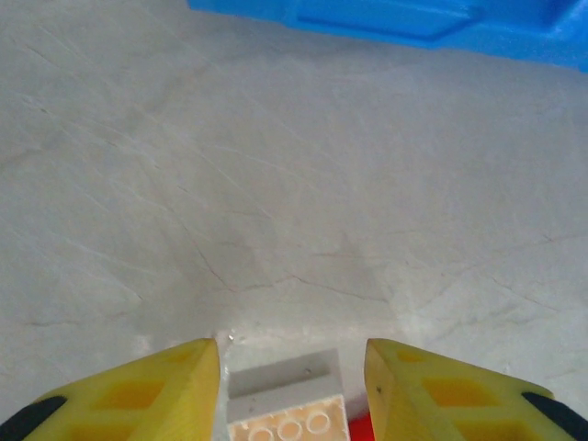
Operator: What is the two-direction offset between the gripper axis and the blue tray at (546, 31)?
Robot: 101 mm right, then 78 mm up.
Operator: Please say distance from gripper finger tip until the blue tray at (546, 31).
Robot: Roughly 157 mm.
